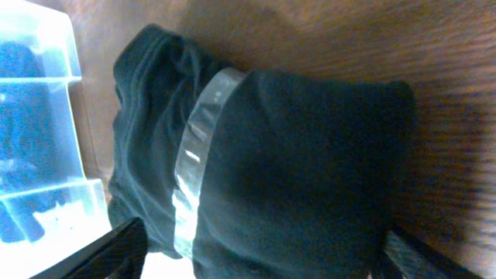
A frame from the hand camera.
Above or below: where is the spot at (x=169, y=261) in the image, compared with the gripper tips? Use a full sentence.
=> In the image, the spot at (x=169, y=261) is below the gripper tips.
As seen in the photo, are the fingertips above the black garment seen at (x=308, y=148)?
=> No.
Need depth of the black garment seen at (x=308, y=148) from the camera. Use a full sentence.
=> The estimated depth of the black garment seen at (x=308, y=148) from the camera is 7.7 cm.
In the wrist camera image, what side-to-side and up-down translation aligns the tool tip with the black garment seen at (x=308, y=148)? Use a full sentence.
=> The end effector points straight at the black garment seen at (x=308, y=148) after shifting 2.0 cm right and 3.6 cm up.
